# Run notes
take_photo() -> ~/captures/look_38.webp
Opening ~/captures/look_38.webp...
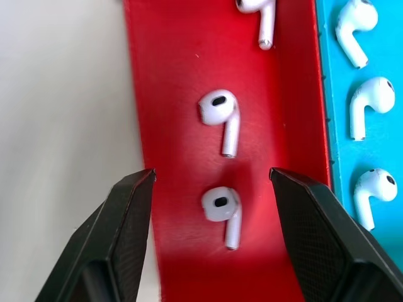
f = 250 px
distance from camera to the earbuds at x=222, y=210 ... 12.1cm
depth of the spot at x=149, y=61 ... 12.5cm
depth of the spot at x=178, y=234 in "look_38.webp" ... 12.4cm
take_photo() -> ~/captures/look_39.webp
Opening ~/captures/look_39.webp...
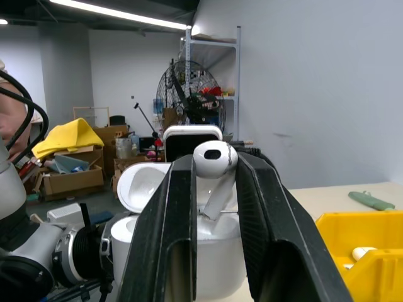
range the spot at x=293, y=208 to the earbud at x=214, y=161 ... 3.6cm
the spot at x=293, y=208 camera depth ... 6.4cm
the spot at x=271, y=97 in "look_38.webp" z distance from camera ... 13.0cm
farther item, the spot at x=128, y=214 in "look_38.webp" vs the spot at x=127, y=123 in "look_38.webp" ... the spot at x=127, y=123 in "look_38.webp"
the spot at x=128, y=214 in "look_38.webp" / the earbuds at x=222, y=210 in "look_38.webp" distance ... 6.3cm
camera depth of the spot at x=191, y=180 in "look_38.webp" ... 12.4cm
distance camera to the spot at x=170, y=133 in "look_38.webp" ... 12.5cm
